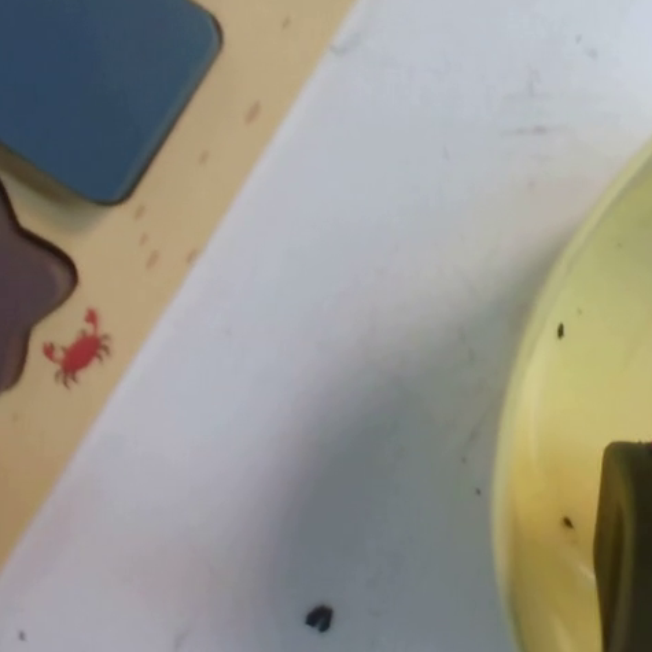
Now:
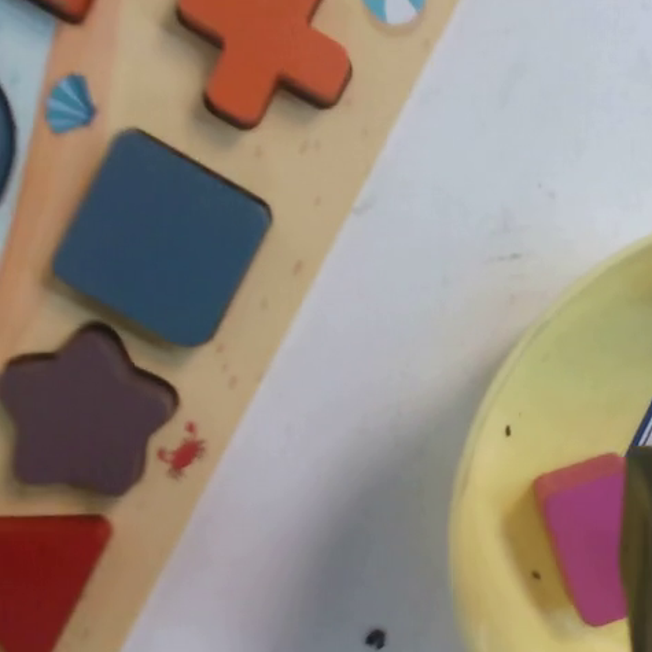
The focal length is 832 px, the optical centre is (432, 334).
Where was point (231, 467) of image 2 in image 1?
[143, 376]
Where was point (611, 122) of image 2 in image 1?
out of view
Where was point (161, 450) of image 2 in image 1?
[48, 345]
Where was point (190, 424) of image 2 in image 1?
[90, 313]
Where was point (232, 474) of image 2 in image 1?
[144, 386]
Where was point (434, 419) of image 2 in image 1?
[419, 335]
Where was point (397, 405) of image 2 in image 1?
[372, 312]
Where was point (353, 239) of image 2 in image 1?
[331, 84]
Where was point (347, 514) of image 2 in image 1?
[295, 451]
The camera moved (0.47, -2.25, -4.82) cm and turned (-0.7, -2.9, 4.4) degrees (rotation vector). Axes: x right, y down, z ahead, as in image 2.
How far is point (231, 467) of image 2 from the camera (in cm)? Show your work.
In image 1: (143, 376)
Lens distortion: small
Corrected for the turn = (143, 376) rotated by (0.7, 2.9, -4.4) degrees = (193, 385)
Parallax in y = 385 − 467 = -82 px
Pixels from centre = 385 − 334 = 51 px
Depth = (focal length × move down − pixels from centre × move ahead) ÷ parallax = (832 × (-2.25) − 51 × (-4.82)) ÷ (-82) = (-1872 − (-245.82)) ÷ (-82) = -1626.18 ÷ (-82) = 19.8 cm
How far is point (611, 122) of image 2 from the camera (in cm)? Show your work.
In image 1: out of view, so can't triangulate
Depth ≈ 19.8 cm
